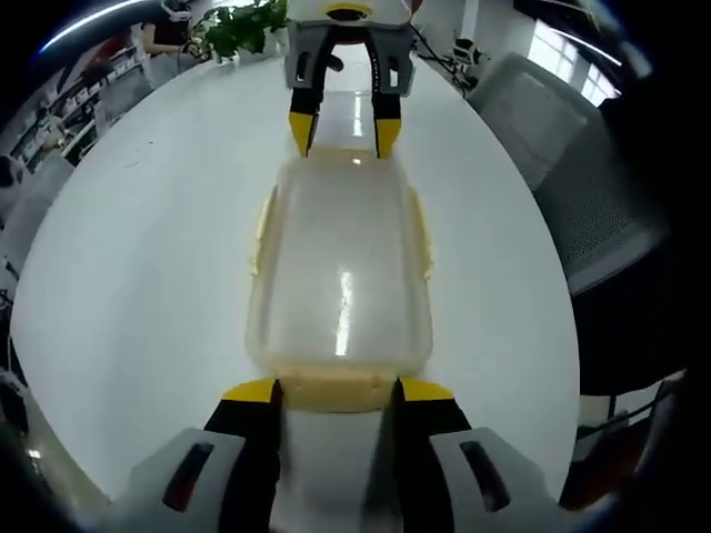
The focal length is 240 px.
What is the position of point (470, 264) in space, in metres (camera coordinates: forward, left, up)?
(0.155, -0.088, 0.003)

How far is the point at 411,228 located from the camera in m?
0.16

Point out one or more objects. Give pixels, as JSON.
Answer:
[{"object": "white table", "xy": [133, 255]}]

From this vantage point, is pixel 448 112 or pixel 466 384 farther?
pixel 448 112

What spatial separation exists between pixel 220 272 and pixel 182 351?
0.215 ft

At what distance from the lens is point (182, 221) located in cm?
18.0

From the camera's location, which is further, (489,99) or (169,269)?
(489,99)

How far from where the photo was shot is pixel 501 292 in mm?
145

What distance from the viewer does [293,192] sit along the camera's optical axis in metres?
0.17

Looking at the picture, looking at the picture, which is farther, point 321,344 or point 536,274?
point 536,274

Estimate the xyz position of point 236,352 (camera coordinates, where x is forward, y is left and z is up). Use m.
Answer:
(0.129, 0.071, -0.052)

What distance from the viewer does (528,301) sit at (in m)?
0.14

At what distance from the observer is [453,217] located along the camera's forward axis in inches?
6.89

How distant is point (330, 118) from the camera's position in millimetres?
251

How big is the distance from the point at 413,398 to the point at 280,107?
0.37m

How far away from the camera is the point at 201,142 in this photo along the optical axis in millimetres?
247

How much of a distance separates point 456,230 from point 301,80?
0.573ft

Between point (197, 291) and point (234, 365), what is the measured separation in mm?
64
